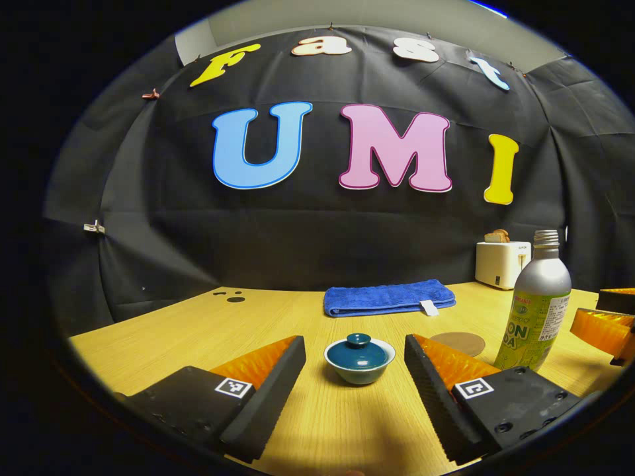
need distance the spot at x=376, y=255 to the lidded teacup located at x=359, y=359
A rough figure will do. approximately 47 cm
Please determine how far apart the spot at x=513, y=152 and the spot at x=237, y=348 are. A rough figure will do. approximately 105 cm
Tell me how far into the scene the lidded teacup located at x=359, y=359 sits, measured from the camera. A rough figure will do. approximately 18 cm
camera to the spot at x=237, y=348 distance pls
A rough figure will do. approximately 28 cm
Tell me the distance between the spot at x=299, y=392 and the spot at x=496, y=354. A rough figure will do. approximately 27 cm
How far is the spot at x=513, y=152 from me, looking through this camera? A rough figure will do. approximately 47 cm
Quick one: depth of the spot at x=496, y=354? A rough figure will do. approximately 17 cm
